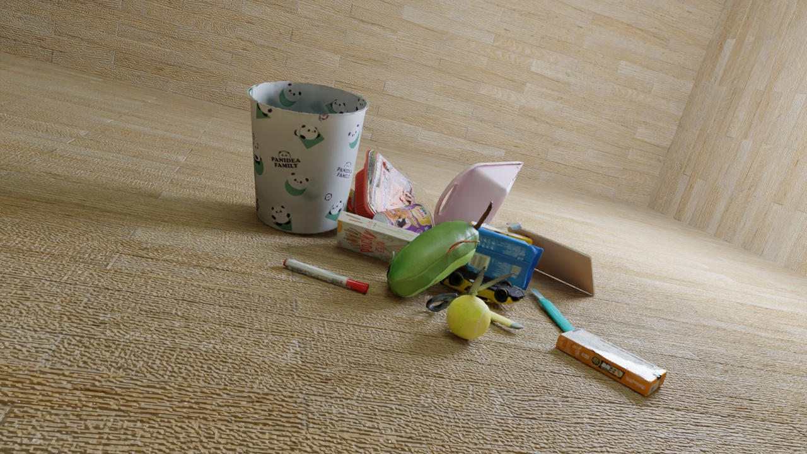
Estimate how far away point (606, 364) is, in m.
0.89
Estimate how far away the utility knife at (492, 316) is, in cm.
98.1
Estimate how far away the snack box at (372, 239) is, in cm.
110.3
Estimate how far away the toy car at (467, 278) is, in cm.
105.8
